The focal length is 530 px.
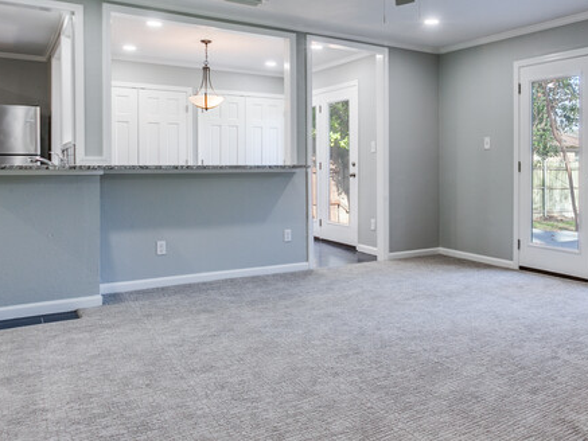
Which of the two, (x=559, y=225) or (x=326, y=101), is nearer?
(x=559, y=225)

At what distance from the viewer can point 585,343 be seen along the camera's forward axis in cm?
293

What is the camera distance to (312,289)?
4.57 meters

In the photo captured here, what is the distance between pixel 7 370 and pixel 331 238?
15.8 ft

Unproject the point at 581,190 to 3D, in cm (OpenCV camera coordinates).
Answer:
(255, -26, 433)

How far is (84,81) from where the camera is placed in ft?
14.5

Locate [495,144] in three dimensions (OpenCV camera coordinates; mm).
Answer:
(2106, -788, 5210)

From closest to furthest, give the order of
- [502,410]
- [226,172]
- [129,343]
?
[502,410], [129,343], [226,172]

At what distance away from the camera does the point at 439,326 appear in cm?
341

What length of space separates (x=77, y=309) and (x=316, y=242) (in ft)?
12.4

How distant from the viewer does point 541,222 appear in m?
4.78

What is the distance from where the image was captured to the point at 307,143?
522 centimetres

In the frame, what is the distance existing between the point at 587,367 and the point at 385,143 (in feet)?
11.6

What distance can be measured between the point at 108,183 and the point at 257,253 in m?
1.44

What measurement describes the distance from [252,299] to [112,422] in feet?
6.47

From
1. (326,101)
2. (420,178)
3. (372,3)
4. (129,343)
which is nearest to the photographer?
(129,343)

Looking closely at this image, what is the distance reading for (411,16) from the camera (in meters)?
4.56

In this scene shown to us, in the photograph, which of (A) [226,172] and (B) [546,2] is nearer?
(B) [546,2]

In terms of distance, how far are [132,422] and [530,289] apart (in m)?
3.18

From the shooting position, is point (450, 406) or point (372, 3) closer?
point (450, 406)

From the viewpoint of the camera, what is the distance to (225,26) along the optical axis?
493 centimetres

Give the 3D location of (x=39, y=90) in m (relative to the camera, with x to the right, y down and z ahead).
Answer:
(-3.12, -1.68, 7.29)

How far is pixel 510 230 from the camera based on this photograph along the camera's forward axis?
5131 mm
